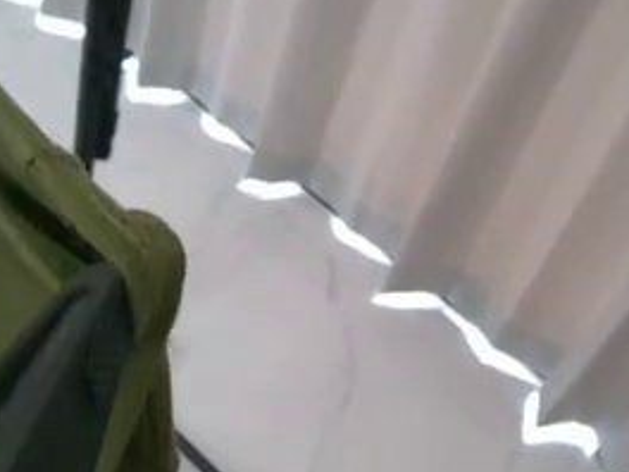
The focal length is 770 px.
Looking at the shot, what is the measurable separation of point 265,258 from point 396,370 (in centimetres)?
35.8

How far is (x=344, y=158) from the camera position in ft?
5.531

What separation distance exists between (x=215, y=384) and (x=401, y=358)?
0.377m

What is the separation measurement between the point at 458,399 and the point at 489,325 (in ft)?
0.603

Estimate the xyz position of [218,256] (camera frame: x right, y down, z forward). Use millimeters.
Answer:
(-188, 42, 1558)

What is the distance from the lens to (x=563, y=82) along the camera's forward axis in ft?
4.248

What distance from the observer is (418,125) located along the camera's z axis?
4.960 feet

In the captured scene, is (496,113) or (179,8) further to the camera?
(179,8)

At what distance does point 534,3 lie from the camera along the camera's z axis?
125.9cm

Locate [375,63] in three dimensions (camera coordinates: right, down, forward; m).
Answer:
(0.124, -0.339, 1.552)

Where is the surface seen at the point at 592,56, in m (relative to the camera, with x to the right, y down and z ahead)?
(0.452, -0.292, 1.245)

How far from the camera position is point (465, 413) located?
1421 mm

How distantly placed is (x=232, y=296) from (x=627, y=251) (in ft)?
2.391

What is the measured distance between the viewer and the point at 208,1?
1799 millimetres

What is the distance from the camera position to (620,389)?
1.337m

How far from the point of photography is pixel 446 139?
147.9cm

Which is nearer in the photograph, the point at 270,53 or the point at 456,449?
the point at 456,449

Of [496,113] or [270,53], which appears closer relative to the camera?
[496,113]

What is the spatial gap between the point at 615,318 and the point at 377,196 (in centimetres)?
56.8

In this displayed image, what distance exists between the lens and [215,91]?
1.870 metres

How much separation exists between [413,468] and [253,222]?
642mm
